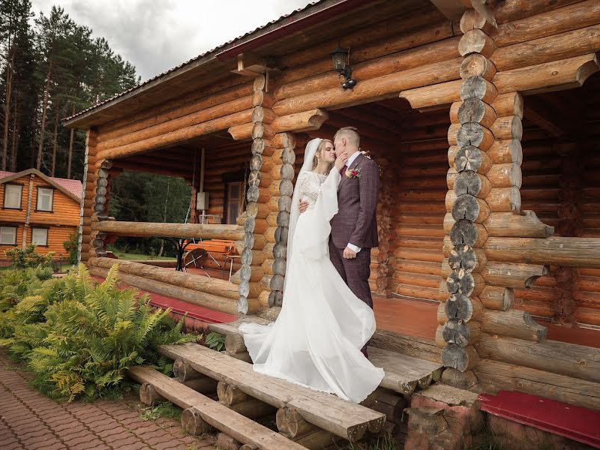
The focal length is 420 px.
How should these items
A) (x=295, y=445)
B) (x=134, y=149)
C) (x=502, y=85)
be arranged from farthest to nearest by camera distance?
(x=134, y=149)
(x=502, y=85)
(x=295, y=445)

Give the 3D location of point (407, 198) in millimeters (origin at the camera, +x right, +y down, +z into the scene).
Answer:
(2143, -530, 8309)

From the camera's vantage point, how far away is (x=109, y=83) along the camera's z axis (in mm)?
34447

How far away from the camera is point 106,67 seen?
1374 inches

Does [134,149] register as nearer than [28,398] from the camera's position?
No

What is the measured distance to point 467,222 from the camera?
152 inches

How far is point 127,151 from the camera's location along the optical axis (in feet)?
33.4

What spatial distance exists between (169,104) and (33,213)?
2287 cm

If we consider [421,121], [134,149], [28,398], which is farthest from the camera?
[134,149]

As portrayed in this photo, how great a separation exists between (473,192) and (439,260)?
4.14 meters

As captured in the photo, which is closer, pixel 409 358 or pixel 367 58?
pixel 409 358

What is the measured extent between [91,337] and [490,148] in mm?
4950

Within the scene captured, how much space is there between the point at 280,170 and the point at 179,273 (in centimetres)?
329

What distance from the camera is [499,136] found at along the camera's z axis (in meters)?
3.93

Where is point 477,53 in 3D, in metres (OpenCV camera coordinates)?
(1.68, -1.62, 3.93)

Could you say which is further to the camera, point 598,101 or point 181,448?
point 598,101

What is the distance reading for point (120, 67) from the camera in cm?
3648

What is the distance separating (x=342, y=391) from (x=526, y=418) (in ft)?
4.77

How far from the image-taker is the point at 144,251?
3302 cm

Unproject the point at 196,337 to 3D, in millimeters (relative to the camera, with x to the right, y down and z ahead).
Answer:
(-1433, 1559, 5821)

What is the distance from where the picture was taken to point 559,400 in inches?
135

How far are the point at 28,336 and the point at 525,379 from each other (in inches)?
258

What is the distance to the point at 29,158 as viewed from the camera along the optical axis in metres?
33.0
